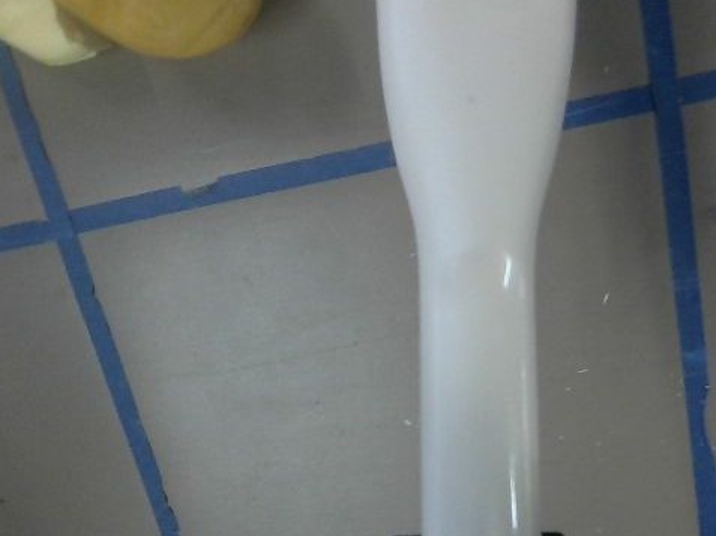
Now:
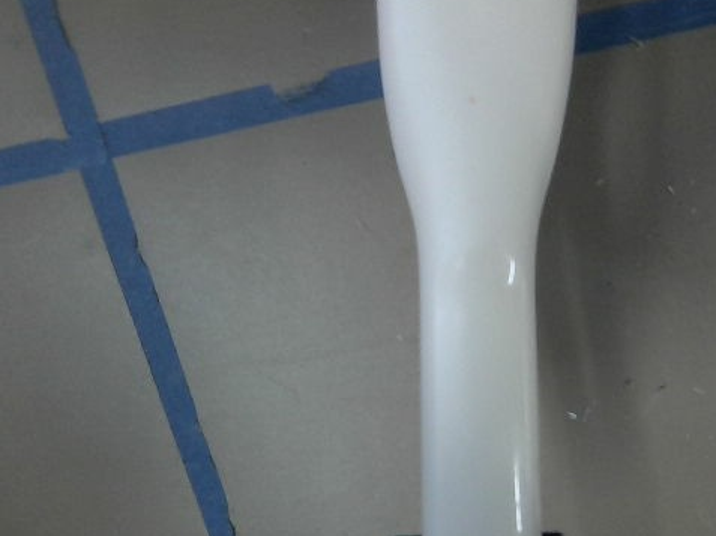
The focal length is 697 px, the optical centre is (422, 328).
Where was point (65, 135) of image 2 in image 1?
[46, 218]
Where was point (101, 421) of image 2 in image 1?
[73, 414]
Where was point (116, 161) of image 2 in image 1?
[80, 235]
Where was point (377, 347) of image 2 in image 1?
[262, 368]
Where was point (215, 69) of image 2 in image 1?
[143, 176]
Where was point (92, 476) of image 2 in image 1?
[67, 453]
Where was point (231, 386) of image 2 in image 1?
[161, 392]
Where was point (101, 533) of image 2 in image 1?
[74, 496]
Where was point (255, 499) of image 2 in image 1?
[181, 475]
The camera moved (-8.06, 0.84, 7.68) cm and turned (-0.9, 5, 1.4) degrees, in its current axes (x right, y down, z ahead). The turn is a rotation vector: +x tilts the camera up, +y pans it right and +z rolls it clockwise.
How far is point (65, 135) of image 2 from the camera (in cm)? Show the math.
Match in image 1: (46, 218)
Lens distortion: small
With the camera's turn undone = (46, 218) rotated by (0.9, -5, -1.4) degrees = (-41, 211)
Disparity in x = -41 - 65 = -106 px
Pixels from centre = -41 - 422 = -463 px
Depth = (focal length * move right - pixels from centre * move ahead) / disparity = (697 * (-8.06) - (-463) * 7.68) / (-106) = (-5617.82 - (-3555.84)) / (-106) = -2061.98 / (-106) = 19.5 cm
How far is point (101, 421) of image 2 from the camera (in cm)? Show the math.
Match in image 1: (73, 414)
Lens distortion: small
With the camera's turn undone = (73, 414) rotated by (0.9, -5, -1.4) degrees = (-4, 417)
Disparity in x = -4 - 101 = -105 px
Pixels from centre = -4 - 422 = -426 px
Depth = (focal length * move right - pixels from centre * move ahead) / disparity = (697 * (-8.06) - (-426) * 7.68) / (-105) = (-5617.82 - (-3271.68)) / (-105) = -2346.14 / (-105) = 22.3 cm
